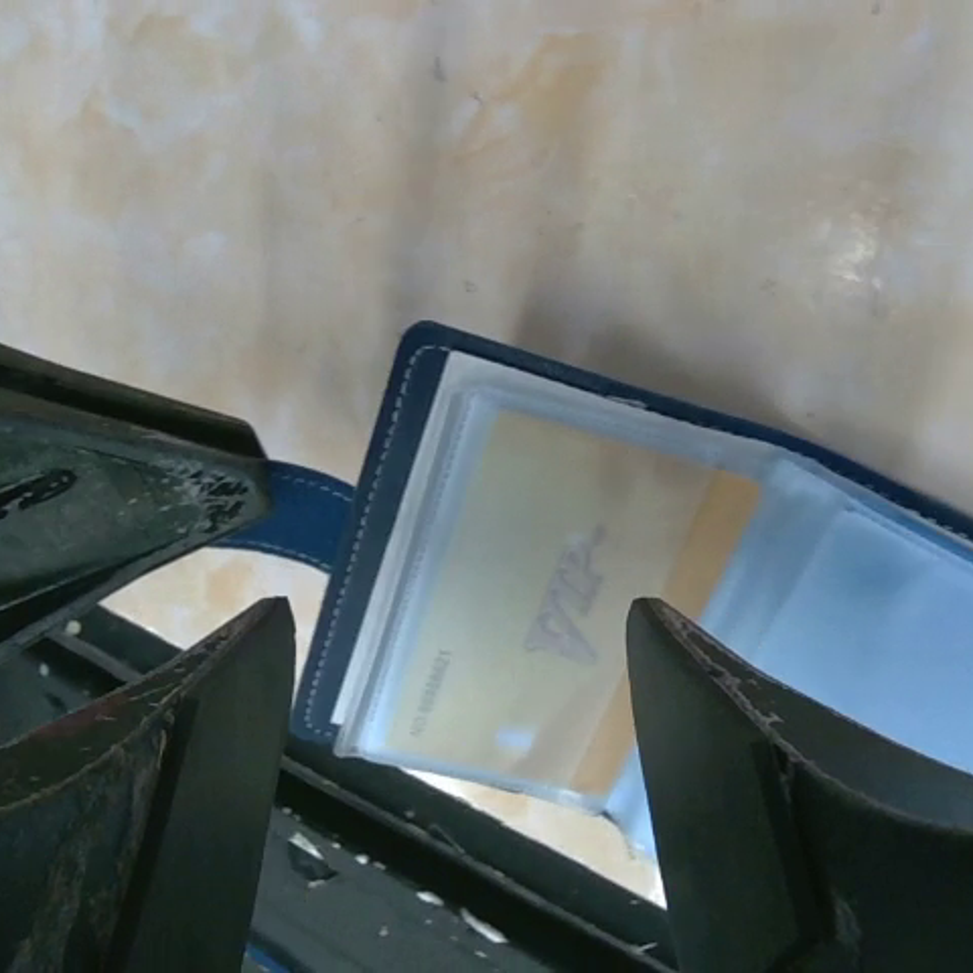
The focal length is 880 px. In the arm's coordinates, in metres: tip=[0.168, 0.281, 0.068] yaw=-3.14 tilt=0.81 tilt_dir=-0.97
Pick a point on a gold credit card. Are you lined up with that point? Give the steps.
Gold credit card: at (599, 521)
Where the gripper would land if lowered vertically: (524, 575)
Offset right in the picture ≈ 0.012 m
Offset up in the picture ≈ 0.011 m
Picture right, in the arm's axes = (cos(yaw), sin(yaw)) = (cos(-3.14), sin(-3.14)) = (-1.000, -0.002)
Picture up, in the arm's axes = (-sin(yaw), cos(yaw)) = (0.002, -1.000)
Move = offset right · picture right + offset up · picture up = 0.012 · (-1.000, -0.002) + 0.011 · (0.002, -1.000) = (-0.012, -0.011) m
Goal = tip + move = (0.168, 0.281) + (-0.012, -0.011) = (0.156, 0.270) m
Length of the move = √((-0.012)² + (-0.011)²) = 0.016 m
Lined up (within 0.02 m)? 0.016 < 0.02, so yes
